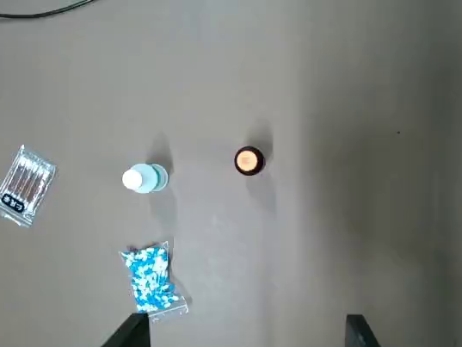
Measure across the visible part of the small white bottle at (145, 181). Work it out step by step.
True span ≈ 4.5 cm
Edge pixels: (145, 164), (145, 193)
Span in pixels = 193 − 164 = 29 px
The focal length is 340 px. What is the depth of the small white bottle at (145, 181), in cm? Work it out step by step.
Distance = focal length × true span ÷ span in pixels = 340 × 4.5 ÷ 29 = 52.8 cm
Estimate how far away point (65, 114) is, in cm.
56.8
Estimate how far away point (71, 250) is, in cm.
59.9
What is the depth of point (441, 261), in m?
0.586
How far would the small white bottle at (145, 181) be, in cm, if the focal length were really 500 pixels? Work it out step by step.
Distance = focal length × true span ÷ span in pixels = 500 × 4.5 ÷ 29 = 77.6 cm
